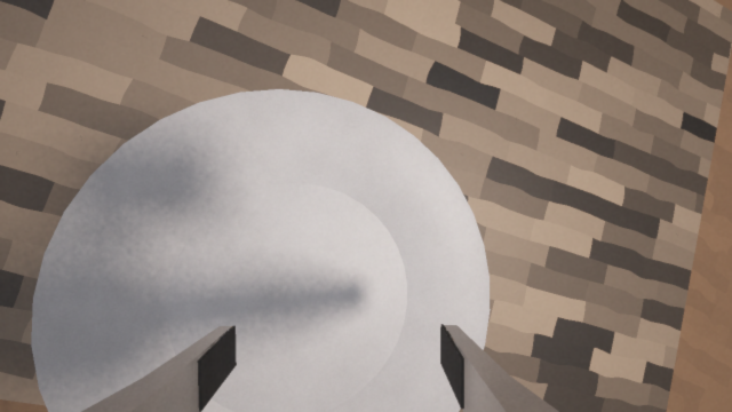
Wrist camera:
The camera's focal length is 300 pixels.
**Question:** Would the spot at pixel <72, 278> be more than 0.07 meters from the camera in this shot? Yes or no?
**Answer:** yes

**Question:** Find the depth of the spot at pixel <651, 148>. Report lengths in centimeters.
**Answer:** 22.4

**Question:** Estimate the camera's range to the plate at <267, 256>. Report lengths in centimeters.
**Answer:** 15.9

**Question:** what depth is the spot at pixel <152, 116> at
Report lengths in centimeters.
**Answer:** 15.3

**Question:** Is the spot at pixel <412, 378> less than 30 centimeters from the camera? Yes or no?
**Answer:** yes

